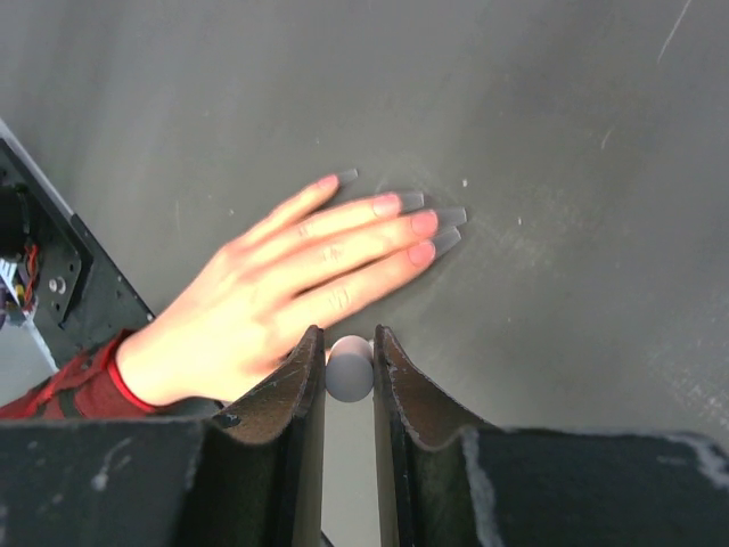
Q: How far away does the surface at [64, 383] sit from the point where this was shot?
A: 0.27 meters.
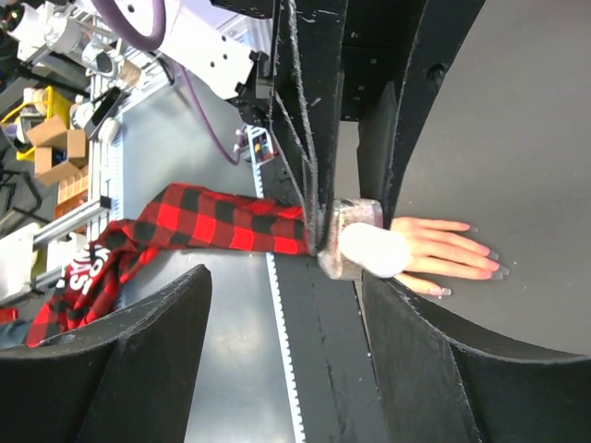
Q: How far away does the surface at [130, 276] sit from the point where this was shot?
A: 0.68 meters.
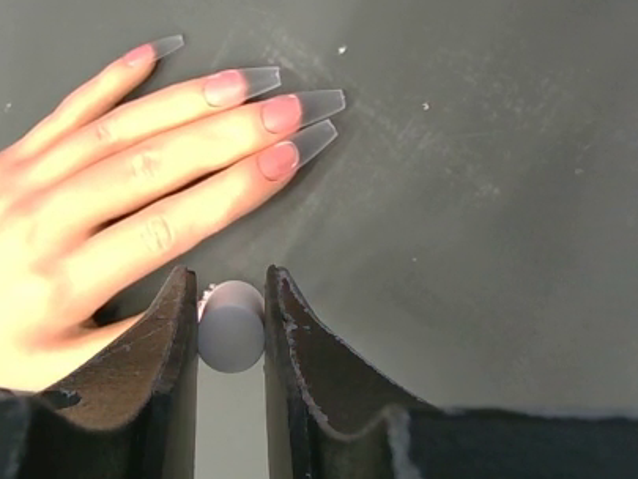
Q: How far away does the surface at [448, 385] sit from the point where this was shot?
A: 0.17 meters.
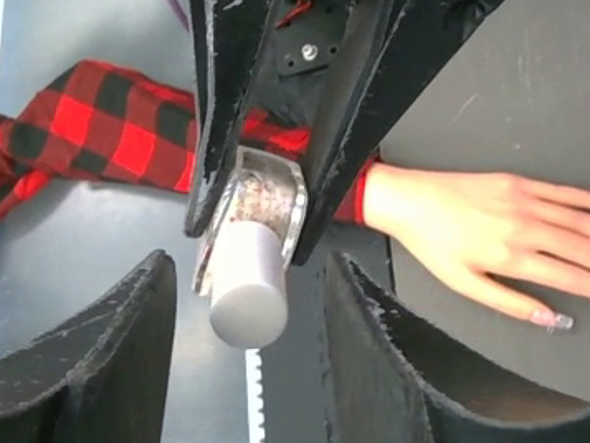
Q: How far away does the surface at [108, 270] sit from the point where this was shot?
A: 0.62 meters.
